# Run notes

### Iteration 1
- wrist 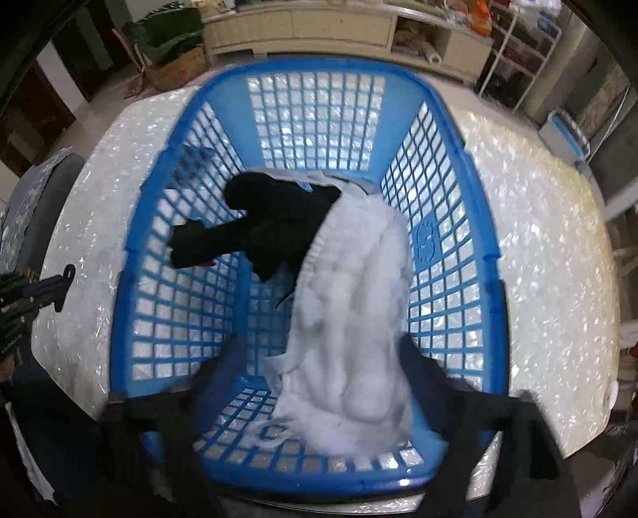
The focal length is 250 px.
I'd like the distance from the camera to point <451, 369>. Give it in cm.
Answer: I'd estimate 11.1 centimetres.
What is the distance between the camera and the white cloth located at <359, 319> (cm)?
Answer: It's 12.8 centimetres away.
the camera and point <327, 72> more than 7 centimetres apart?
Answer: yes
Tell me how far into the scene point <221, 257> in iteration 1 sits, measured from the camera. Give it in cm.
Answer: Somewhere near 18.4 centimetres.

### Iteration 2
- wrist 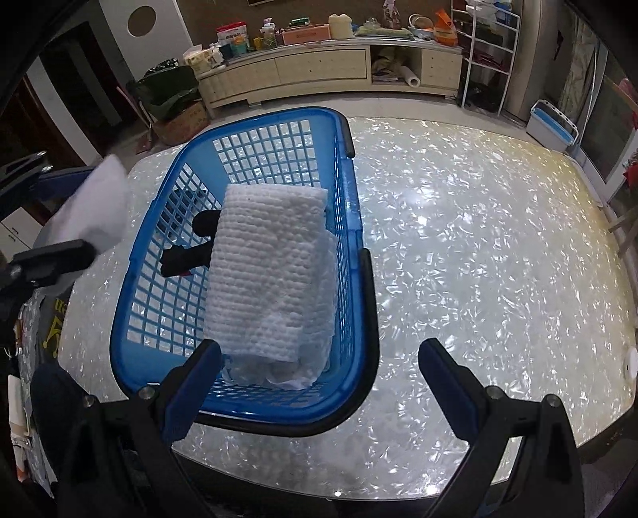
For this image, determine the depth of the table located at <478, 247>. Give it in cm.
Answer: Maybe 26.2 centimetres.
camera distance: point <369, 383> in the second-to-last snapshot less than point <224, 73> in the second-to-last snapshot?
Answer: yes
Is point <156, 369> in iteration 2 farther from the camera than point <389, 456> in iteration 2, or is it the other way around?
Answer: Farther: point <389, 456> in iteration 2
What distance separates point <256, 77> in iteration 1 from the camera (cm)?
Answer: 14.5 centimetres, roughly.
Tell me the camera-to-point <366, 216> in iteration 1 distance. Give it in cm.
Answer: Point <366, 216> in iteration 1 sits about 16.0 centimetres away.
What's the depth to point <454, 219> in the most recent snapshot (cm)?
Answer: Looks like 28.4 centimetres.
